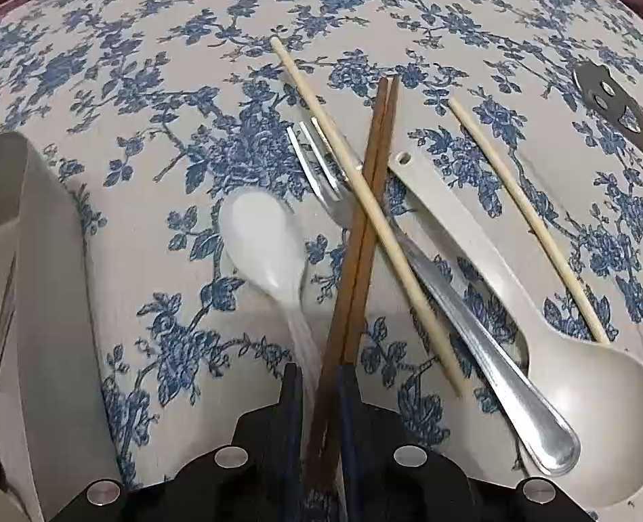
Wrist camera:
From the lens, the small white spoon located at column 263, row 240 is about 160 millimetres away.
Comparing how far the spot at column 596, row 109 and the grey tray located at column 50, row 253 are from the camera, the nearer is the grey tray located at column 50, row 253.
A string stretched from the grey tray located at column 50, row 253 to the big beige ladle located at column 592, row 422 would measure 210 millimetres.
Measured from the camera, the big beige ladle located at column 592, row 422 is 119 millimetres away.
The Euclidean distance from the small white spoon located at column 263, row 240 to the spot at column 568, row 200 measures 148 millimetres.
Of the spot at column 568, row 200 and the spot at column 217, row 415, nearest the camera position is the spot at column 217, row 415.
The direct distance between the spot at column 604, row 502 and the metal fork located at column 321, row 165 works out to 184 millimetres.
